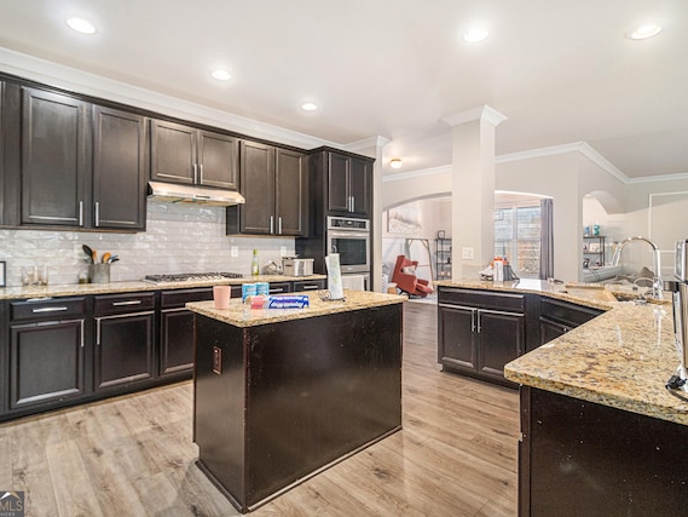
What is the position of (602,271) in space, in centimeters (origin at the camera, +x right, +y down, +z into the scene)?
(453, 23, 656)

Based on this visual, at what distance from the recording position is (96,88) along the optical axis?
10.7 ft

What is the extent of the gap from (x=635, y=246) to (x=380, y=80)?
8.12 metres

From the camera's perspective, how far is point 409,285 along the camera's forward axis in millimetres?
9089

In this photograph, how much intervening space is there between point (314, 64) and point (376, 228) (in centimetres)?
257

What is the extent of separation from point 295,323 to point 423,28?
218 centimetres

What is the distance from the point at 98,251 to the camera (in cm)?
334

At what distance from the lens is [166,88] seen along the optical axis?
3473mm

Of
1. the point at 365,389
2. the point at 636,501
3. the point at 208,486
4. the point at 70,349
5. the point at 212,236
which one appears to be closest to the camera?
the point at 636,501

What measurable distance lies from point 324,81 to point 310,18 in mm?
921

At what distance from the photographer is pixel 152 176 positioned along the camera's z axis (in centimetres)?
339

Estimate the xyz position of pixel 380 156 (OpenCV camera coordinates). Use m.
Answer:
(0.50, -1.43, 5.17)

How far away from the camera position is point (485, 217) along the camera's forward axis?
415 centimetres

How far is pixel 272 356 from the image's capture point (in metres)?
1.79

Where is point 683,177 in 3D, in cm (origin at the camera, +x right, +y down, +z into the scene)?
(677, -161, 751)

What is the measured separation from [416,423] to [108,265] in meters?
2.95

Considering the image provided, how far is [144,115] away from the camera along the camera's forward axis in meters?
3.34

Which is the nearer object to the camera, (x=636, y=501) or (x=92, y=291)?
(x=636, y=501)

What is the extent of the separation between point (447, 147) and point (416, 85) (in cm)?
212

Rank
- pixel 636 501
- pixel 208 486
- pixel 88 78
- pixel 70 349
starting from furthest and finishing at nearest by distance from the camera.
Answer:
1. pixel 88 78
2. pixel 70 349
3. pixel 208 486
4. pixel 636 501

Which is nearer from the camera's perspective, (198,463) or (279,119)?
(198,463)

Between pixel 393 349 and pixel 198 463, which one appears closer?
pixel 198 463

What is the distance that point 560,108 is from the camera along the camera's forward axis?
156 inches
